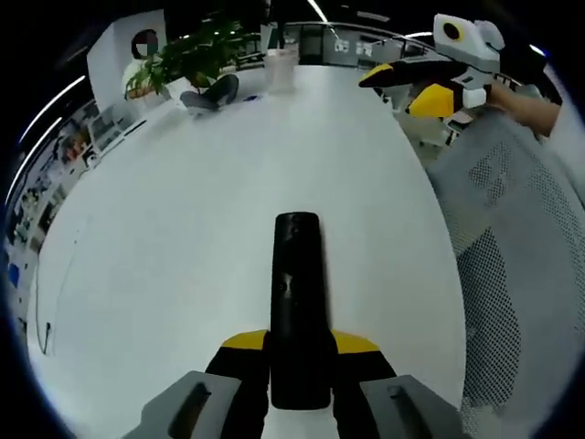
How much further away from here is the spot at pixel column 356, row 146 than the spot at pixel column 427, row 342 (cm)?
About 14.5 centimeters.

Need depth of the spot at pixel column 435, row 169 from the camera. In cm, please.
It's 21.9 centimeters away.

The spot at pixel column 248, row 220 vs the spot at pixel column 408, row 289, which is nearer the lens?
I'd say the spot at pixel column 408, row 289.

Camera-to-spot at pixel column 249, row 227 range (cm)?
Around 18.1 centimeters.

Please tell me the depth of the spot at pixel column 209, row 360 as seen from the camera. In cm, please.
I'd say 11.3 centimeters.

